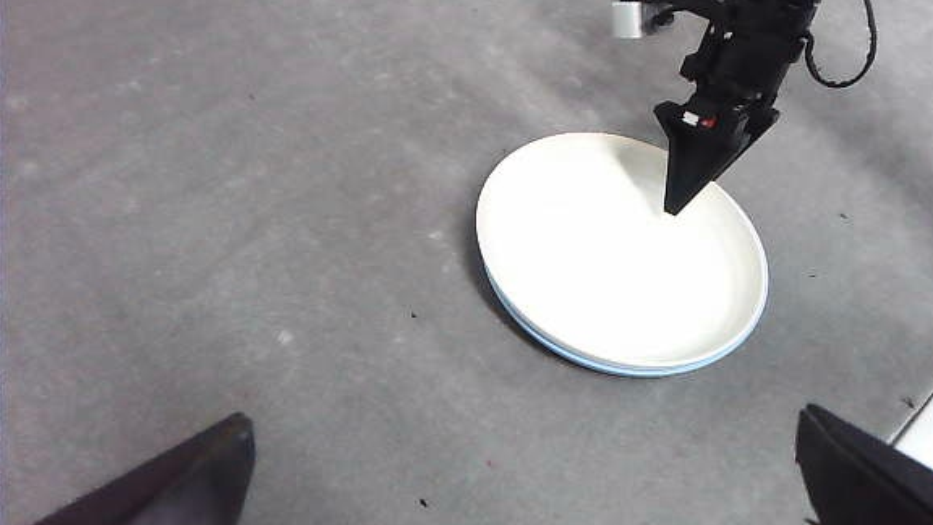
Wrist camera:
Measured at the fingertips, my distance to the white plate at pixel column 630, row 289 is 15.3 inches.
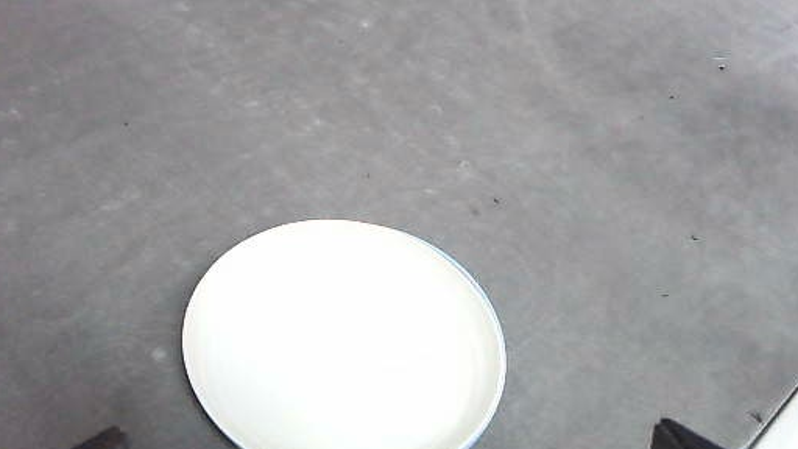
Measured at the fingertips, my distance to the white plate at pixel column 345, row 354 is 14.1 inches.
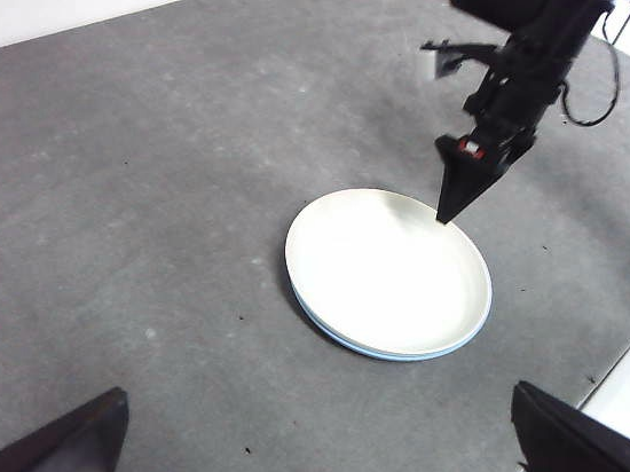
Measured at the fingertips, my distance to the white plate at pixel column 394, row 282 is 15.8 inches.
